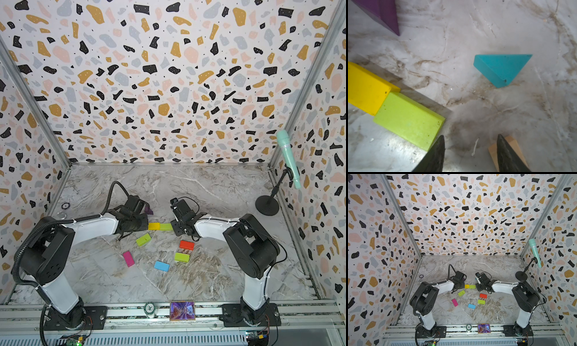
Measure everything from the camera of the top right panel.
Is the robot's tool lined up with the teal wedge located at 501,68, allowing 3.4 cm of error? no
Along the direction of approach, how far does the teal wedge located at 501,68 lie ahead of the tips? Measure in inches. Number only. 1.1
